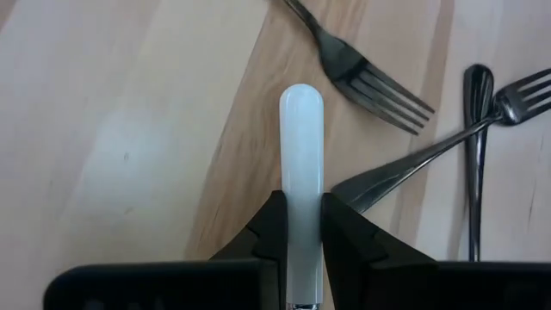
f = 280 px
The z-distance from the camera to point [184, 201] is 11.2 cm.
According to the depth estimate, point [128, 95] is 11.0 cm from the camera.
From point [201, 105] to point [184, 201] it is 4.0 cm.
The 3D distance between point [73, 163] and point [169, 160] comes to 3.4 cm.
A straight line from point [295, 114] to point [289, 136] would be 0.9 cm long.
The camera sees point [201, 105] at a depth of 11.7 cm.
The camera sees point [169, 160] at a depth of 11.2 cm.
